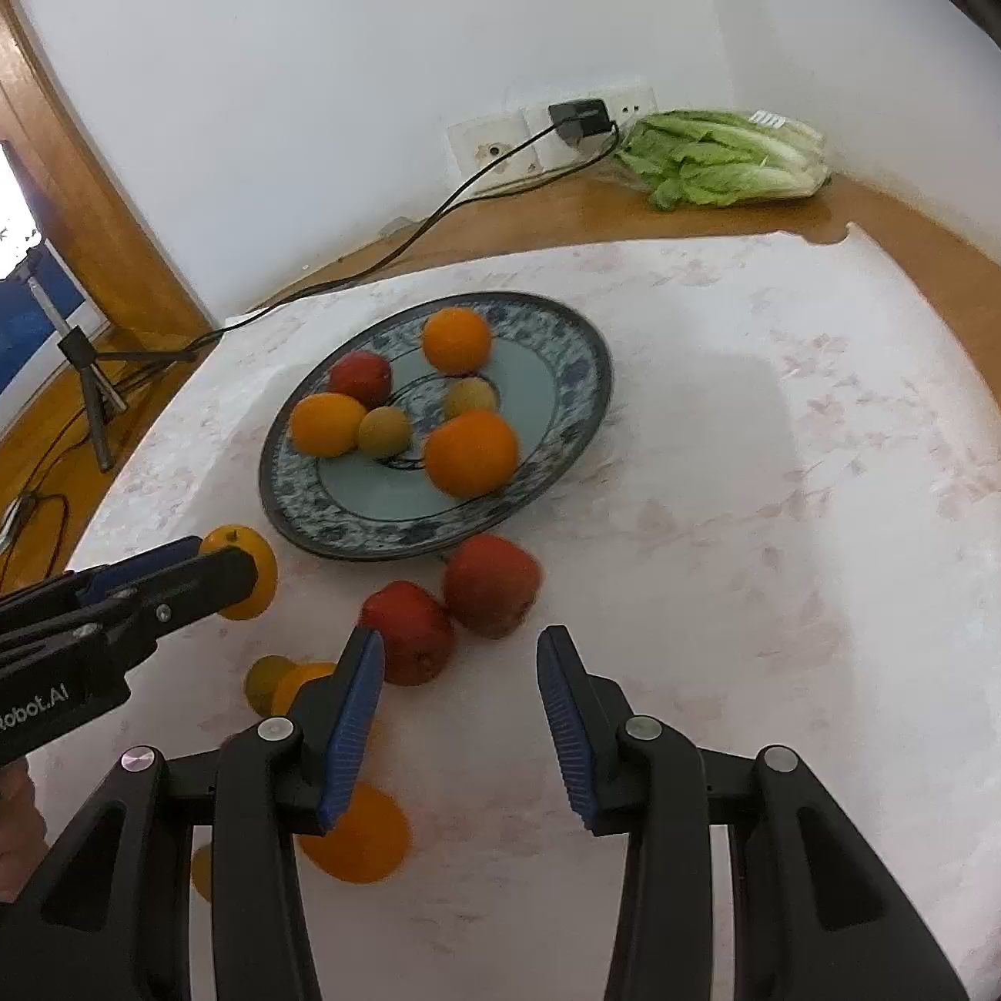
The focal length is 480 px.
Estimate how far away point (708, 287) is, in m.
0.225
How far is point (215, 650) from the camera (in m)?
0.191
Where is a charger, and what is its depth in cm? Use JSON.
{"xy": [575, 119], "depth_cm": 33.9}
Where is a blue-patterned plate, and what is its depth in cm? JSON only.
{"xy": [353, 505], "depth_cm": 20.7}
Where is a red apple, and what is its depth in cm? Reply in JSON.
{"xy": [361, 373], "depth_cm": 22.6}
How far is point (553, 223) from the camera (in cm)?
34.8
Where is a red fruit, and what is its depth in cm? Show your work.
Position in the image: (493, 578)
Opposite edges: (465, 627), (512, 543)
Apparent span = √((512 - 465)² + (627 - 543)²) = 96 px
Physical span ≈ 2.9 cm
Distance from the camera = focal length × physical span / apparent span = 480 × 2.9 / 96 = 14.5 cm
